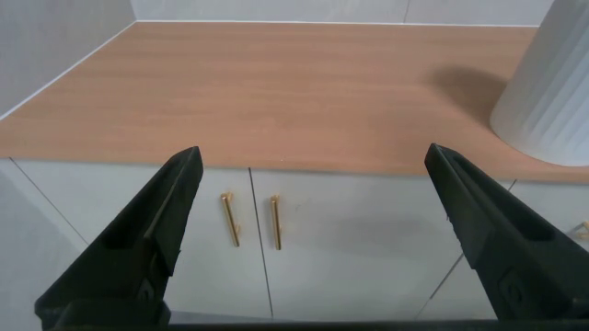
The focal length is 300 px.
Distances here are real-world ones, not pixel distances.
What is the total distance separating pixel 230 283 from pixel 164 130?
0.493m

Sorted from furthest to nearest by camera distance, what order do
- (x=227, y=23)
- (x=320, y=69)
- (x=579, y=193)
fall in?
(x=227, y=23) > (x=320, y=69) > (x=579, y=193)

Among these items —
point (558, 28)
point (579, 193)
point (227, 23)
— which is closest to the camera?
point (558, 28)

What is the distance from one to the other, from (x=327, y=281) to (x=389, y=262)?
0.587 feet

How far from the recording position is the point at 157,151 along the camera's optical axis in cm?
45.8

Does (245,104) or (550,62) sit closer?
(550,62)

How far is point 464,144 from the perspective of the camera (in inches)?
18.87

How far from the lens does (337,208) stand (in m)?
0.533

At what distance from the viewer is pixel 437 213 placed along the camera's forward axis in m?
0.524

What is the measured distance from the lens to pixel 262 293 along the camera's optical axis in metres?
0.856

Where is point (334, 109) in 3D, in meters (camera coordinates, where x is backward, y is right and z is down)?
(-0.552, 0.074, -0.112)

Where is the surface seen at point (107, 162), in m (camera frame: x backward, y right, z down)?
(-0.467, -0.293, -0.013)

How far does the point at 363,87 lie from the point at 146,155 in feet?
1.408

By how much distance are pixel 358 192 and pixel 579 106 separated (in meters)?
0.309

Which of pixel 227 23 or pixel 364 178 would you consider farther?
pixel 227 23

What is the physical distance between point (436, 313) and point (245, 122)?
79.1 cm

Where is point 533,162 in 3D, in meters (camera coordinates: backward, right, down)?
(-0.451, 0.363, -0.013)

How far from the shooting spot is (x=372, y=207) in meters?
0.523

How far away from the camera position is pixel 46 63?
614mm

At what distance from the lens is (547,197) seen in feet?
1.590

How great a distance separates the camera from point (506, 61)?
2.380 ft

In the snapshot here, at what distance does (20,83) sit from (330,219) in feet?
2.108
